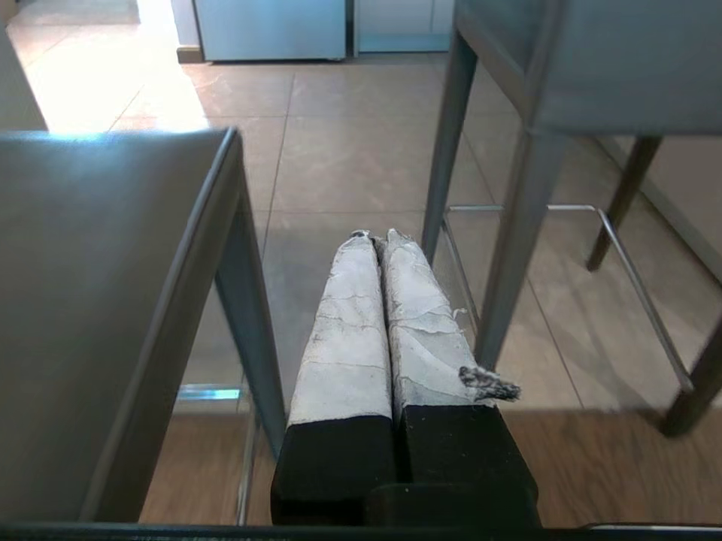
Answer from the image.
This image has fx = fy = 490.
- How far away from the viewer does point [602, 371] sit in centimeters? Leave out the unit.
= 95.8
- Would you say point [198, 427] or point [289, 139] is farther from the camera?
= point [289, 139]
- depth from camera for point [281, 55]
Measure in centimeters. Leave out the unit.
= 213.7
